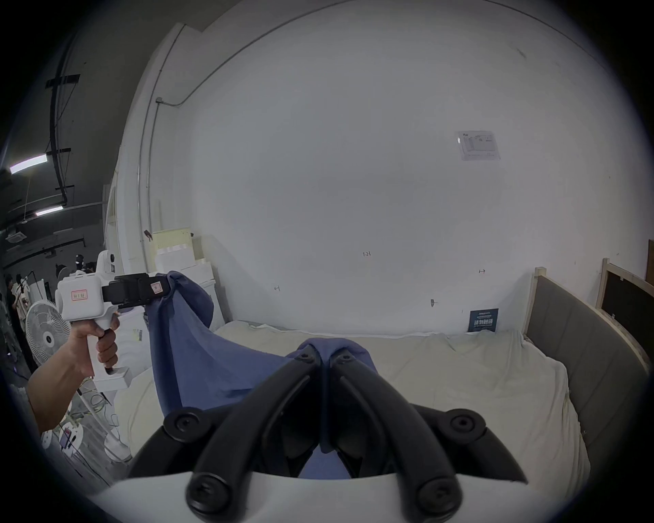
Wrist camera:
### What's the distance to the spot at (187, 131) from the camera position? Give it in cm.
147.8

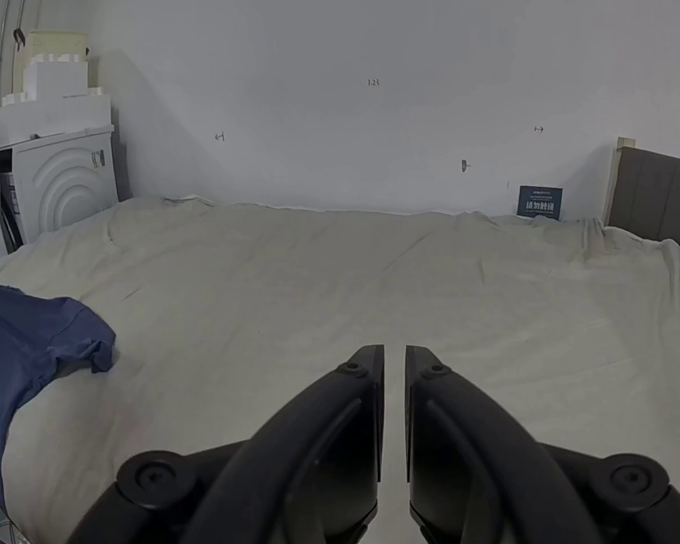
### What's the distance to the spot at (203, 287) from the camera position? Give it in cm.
65.4

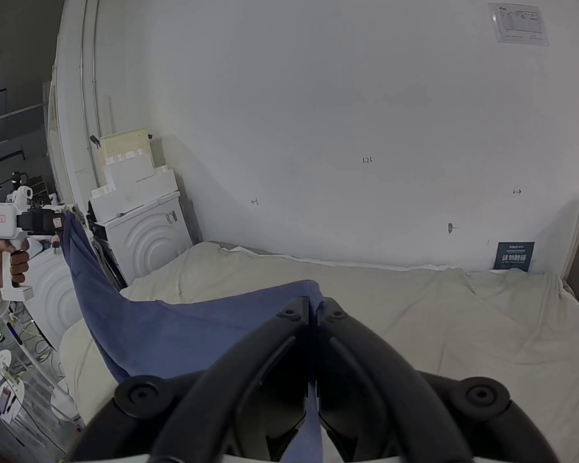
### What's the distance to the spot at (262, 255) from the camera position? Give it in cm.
126.3

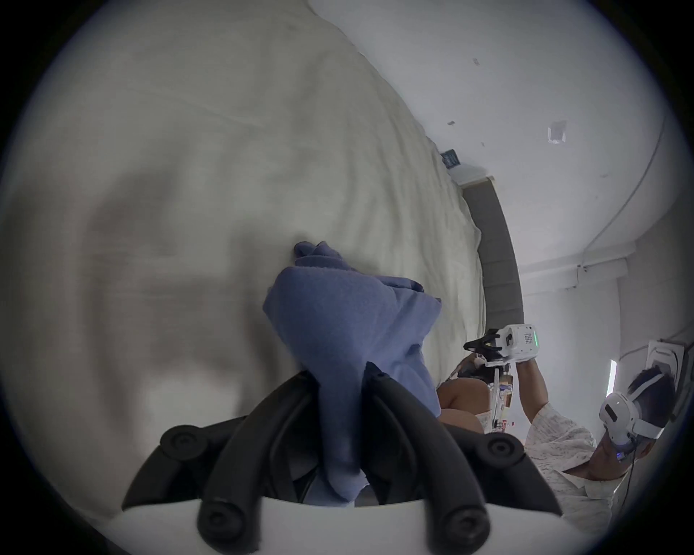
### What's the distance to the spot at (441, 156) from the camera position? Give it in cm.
113.9

